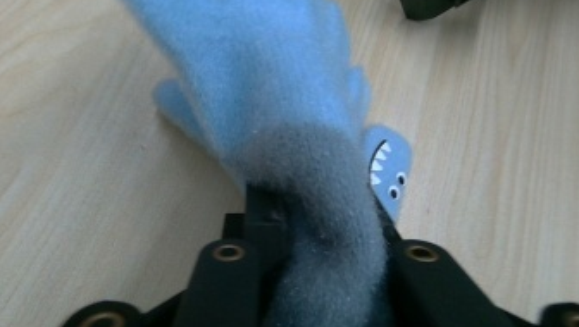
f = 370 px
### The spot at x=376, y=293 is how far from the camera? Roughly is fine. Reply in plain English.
The spot at x=376, y=293 sits 0.07 m from the camera.

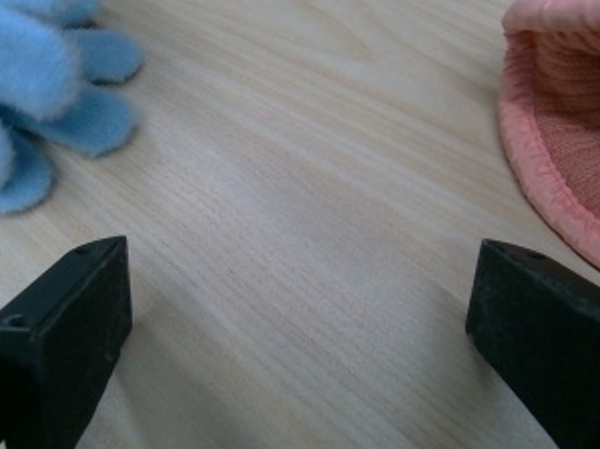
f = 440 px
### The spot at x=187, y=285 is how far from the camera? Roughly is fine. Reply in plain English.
The spot at x=187, y=285 sits 0.11 m from the camera.

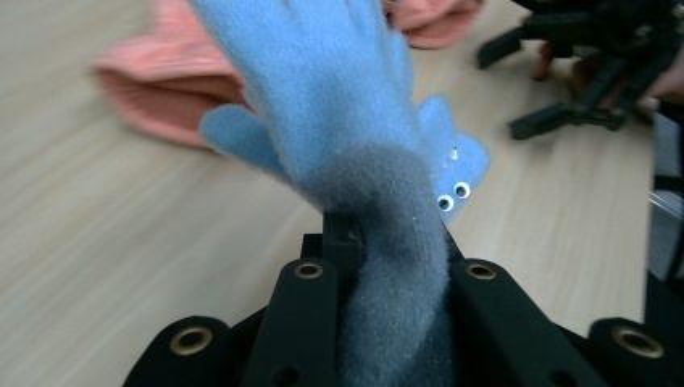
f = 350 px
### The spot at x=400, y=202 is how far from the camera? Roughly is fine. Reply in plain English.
The spot at x=400, y=202 sits 0.08 m from the camera.

